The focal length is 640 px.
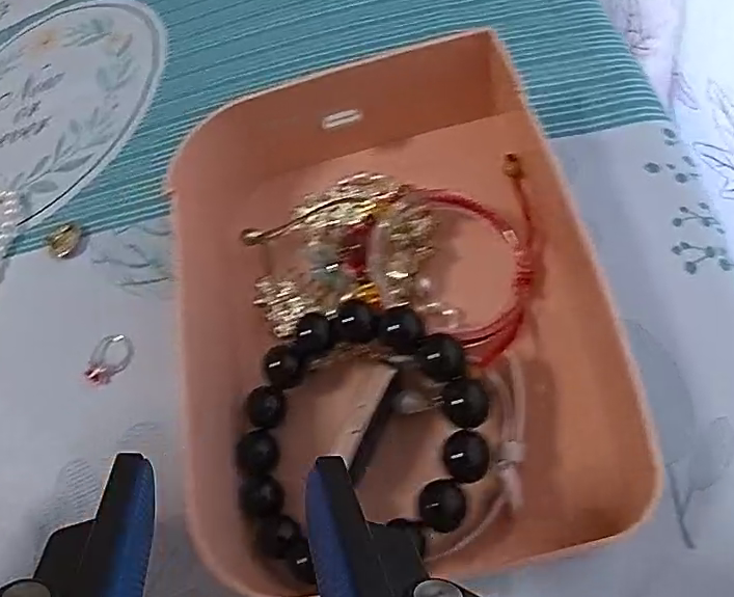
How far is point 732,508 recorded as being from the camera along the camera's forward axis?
17.8 cm

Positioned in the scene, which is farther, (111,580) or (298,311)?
(298,311)

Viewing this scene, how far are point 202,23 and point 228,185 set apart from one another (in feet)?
0.50

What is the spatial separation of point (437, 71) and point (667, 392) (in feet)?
0.47

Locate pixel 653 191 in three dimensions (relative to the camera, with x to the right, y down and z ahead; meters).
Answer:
(0.116, -0.042, 0.233)

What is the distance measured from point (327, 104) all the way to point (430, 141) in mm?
48

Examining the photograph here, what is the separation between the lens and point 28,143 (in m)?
0.33

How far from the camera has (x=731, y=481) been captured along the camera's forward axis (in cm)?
18.2

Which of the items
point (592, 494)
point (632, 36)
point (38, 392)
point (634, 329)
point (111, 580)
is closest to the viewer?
point (111, 580)

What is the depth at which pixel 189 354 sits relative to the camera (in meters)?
0.19

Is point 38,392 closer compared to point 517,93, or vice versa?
point 517,93

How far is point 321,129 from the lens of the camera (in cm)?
25.1

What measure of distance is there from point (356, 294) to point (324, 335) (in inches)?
0.74

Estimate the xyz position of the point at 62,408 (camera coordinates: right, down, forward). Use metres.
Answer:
(-0.127, 0.047, 0.244)

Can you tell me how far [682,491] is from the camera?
0.18m

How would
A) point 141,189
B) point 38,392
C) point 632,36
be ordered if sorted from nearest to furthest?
point 38,392
point 141,189
point 632,36

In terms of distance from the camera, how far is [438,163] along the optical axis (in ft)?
0.84

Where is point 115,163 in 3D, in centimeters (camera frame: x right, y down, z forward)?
(-12.6, -7.0, 30.2)

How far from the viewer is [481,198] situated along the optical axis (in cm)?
24.5

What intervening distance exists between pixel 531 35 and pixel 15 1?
0.41m

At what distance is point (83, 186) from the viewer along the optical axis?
11.86 inches

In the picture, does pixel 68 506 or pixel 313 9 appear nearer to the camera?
pixel 68 506

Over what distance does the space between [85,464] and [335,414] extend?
0.10m
